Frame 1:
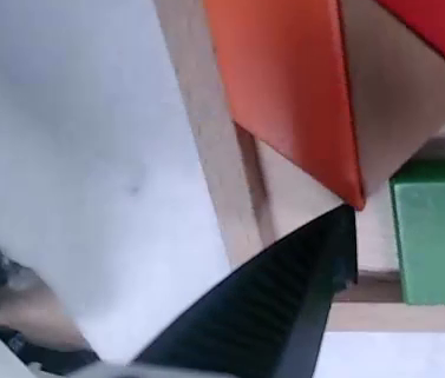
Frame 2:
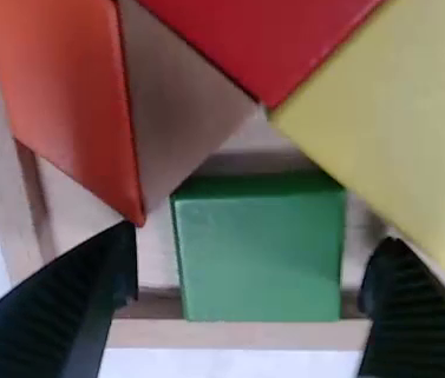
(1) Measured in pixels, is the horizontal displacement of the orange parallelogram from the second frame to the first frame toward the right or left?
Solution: Right
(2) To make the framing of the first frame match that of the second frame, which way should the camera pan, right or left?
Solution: Right
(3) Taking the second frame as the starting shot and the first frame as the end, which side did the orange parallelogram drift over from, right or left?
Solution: Left
